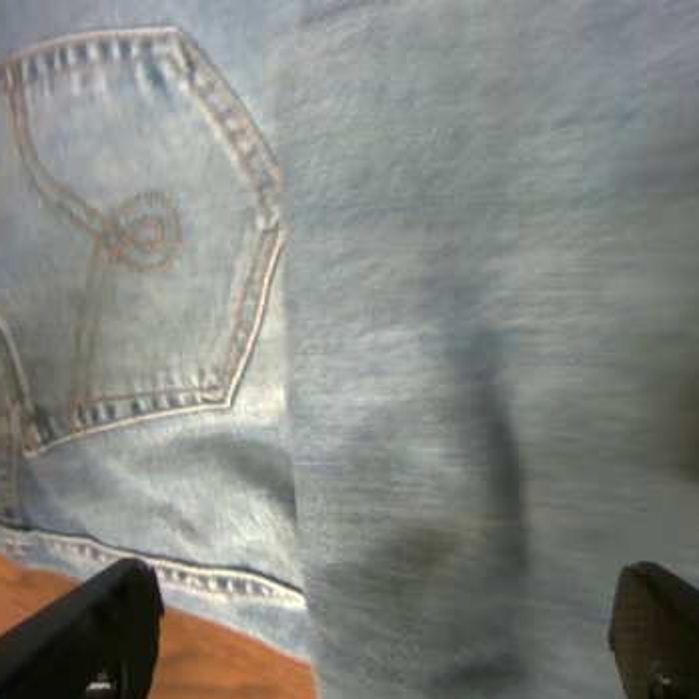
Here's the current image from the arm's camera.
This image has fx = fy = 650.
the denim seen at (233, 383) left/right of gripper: left
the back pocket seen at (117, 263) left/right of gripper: left
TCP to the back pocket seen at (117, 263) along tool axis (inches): 5.5
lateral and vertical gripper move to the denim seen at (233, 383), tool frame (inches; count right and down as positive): (-1.9, 0.8)
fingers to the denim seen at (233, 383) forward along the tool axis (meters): 0.111
